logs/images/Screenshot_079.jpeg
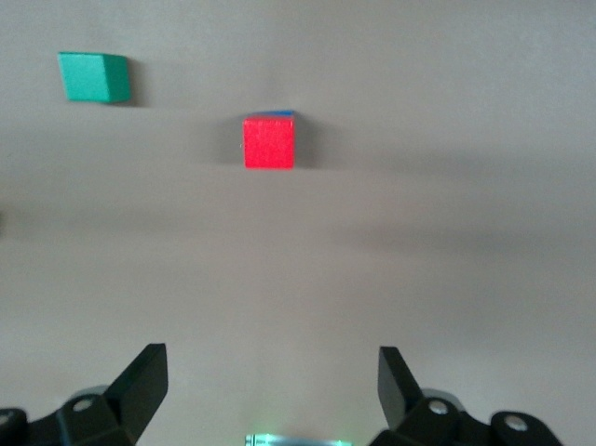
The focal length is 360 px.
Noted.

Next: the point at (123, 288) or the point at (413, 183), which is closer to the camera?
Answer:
The point at (413, 183) is nearer.
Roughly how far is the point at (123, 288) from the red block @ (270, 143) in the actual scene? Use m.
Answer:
My estimate is 0.344 m.
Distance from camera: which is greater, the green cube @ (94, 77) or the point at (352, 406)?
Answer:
The point at (352, 406) is more distant.
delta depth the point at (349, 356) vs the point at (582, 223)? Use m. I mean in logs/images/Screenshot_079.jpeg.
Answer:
by 0.097 m
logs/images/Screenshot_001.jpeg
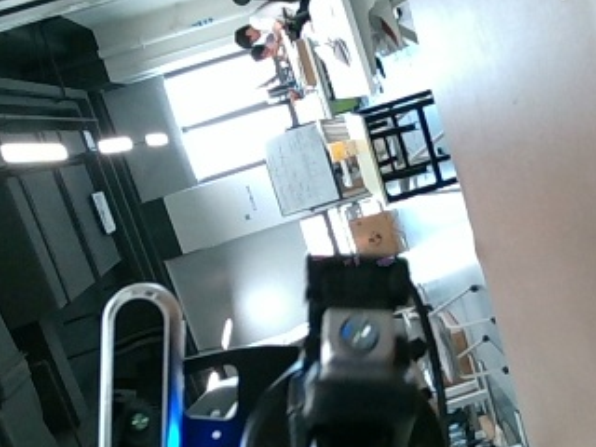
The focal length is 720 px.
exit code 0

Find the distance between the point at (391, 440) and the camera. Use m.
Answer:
I'd estimate 0.177 m.
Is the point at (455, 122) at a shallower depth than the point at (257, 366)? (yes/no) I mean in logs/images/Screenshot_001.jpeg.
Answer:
no
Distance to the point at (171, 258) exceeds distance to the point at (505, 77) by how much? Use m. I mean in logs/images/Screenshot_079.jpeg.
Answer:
By about 0.103 m.
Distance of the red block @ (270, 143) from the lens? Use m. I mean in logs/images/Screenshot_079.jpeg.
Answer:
It's 0.366 m away.
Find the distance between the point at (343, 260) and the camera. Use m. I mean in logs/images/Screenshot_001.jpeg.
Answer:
Close to 0.218 m.
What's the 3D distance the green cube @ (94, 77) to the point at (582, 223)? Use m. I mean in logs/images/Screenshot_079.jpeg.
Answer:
About 0.625 m.
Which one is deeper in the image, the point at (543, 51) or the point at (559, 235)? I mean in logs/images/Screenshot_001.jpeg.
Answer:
The point at (559, 235), I'd say.
